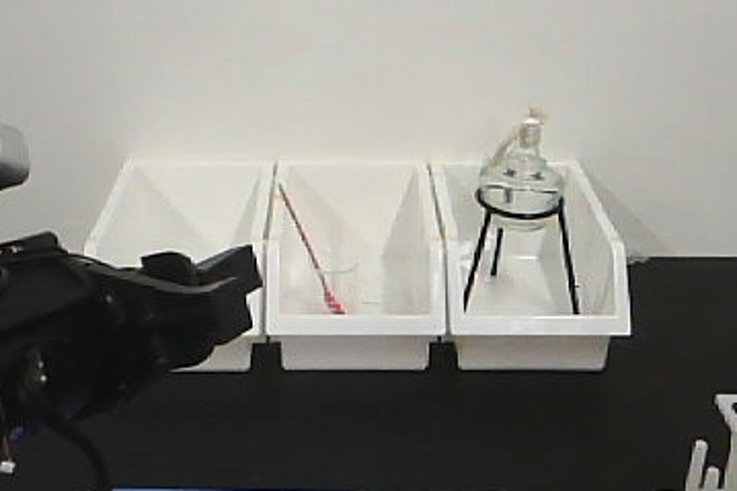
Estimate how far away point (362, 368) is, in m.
0.89
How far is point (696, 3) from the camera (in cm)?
98.6
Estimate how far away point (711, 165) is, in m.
1.05
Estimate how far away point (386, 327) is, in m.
0.86
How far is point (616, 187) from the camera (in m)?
1.05
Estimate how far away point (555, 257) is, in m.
1.06
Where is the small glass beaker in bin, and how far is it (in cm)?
(339, 288), 99.3 cm
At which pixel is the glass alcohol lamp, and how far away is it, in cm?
(522, 190), 94.3 cm
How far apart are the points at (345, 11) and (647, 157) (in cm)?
34.5
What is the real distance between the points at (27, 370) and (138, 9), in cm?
68.5
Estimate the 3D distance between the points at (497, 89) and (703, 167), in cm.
23.7
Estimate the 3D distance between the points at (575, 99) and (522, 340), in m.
0.28
